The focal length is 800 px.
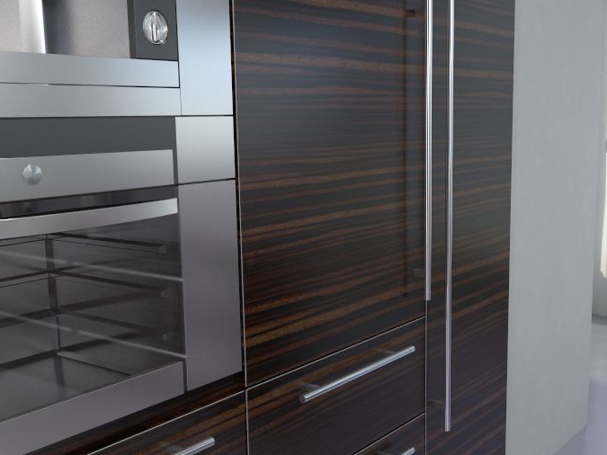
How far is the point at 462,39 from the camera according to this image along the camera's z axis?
7.95 ft

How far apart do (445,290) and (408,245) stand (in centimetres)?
22

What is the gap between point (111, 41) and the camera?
149 cm

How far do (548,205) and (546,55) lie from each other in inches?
23.4

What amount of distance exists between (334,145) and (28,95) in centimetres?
84

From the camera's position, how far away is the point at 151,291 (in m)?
1.50

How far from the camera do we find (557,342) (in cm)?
344

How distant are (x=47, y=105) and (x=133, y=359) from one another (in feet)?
1.60

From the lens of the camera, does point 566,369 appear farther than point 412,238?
Yes

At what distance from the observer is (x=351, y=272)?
2032 millimetres

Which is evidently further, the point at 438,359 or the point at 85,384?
the point at 438,359

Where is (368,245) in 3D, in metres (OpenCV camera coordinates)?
(0.17, 0.05, 2.09)

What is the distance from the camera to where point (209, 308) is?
1631 mm

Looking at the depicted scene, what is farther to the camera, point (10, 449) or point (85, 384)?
point (85, 384)

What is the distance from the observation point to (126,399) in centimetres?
147

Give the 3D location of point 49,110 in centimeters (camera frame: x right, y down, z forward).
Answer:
(-41, -19, 131)

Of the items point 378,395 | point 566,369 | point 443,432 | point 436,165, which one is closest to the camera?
point 378,395

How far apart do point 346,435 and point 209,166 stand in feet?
2.83

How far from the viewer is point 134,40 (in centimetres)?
144

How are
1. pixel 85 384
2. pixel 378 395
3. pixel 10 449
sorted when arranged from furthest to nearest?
pixel 378 395 > pixel 85 384 > pixel 10 449

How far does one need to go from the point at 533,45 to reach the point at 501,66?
0.44 m

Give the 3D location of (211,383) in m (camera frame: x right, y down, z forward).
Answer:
(-0.19, 0.33, 1.68)

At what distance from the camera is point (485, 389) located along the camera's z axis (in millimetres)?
2729
